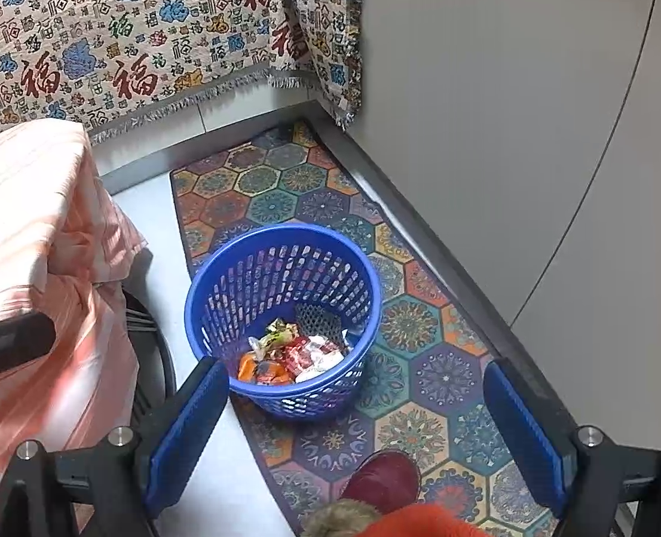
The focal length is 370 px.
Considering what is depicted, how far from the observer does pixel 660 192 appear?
23.3 centimetres

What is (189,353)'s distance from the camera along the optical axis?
0.69 meters

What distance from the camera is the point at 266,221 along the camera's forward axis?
89.6 cm

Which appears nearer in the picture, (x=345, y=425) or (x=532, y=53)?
(x=532, y=53)

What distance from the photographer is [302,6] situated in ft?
2.19

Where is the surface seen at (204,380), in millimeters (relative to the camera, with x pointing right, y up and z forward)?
(-36, -32, 97)

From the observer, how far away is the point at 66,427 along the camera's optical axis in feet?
0.88

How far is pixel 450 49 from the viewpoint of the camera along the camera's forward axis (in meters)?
0.44

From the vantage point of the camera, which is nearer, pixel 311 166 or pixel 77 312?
pixel 77 312

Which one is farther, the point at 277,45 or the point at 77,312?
the point at 277,45

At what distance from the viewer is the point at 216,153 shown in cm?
111.0

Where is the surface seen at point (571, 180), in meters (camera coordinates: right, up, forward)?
(0.270, 0.098, 0.343)

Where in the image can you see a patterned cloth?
(121, 22)

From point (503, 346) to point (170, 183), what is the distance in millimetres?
1004

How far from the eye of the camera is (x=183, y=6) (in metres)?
0.69

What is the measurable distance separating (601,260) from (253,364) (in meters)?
0.51

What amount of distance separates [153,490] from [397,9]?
0.67m

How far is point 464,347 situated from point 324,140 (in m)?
0.76
